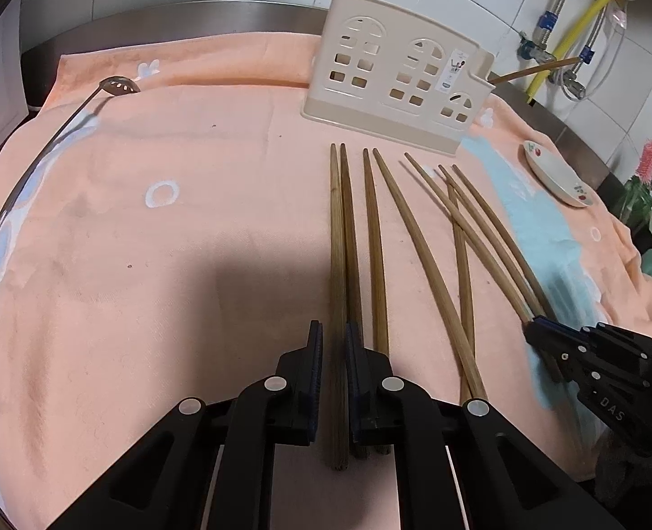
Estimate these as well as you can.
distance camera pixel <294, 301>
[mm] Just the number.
140
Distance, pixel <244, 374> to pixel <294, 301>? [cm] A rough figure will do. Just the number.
5
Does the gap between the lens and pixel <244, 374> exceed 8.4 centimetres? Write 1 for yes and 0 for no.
1
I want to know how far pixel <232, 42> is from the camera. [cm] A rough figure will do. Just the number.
25
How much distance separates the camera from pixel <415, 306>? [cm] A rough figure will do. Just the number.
16
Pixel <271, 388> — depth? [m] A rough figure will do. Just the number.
0.08
